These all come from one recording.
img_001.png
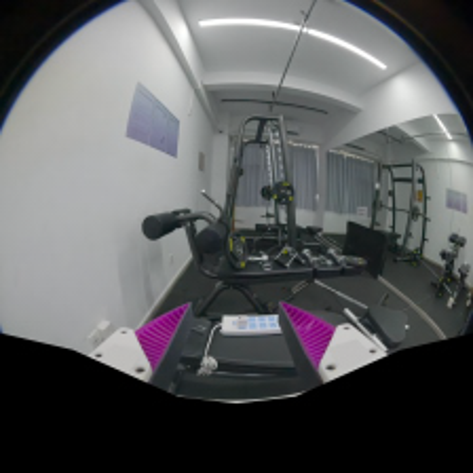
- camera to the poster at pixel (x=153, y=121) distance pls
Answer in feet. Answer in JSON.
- {"result_ft": 3.9}
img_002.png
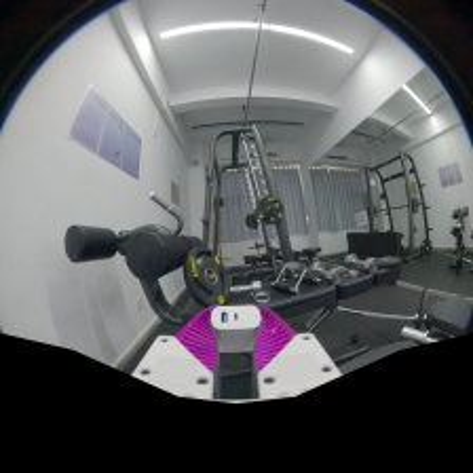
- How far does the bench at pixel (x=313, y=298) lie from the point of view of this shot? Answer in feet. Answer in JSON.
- {"result_ft": 2.2}
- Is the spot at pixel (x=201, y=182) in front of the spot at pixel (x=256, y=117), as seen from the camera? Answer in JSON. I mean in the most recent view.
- {"result": false}
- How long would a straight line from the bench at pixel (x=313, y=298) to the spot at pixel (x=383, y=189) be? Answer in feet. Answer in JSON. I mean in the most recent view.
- {"result_ft": 16.5}
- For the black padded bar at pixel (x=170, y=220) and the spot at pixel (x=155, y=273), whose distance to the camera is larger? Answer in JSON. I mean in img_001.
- {"result": "spot at pixel (x=155, y=273)"}
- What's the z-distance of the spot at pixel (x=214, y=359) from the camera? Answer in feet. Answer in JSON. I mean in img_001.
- {"result_ft": 1.8}
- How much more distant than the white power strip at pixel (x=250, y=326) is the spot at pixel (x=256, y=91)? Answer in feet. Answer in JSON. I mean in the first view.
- {"result_ft": 6.4}
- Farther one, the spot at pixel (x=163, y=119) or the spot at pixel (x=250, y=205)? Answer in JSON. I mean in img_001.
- {"result": "spot at pixel (x=250, y=205)"}
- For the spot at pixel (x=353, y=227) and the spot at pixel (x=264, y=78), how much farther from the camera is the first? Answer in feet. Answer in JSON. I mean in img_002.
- {"result_ft": 8.4}
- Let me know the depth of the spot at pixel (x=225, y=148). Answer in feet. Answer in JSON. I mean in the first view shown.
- {"result_ft": 13.1}
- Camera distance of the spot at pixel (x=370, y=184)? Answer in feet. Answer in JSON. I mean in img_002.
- {"result_ft": 12.3}
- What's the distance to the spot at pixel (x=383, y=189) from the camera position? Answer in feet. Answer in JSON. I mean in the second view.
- {"result_ft": 12.2}
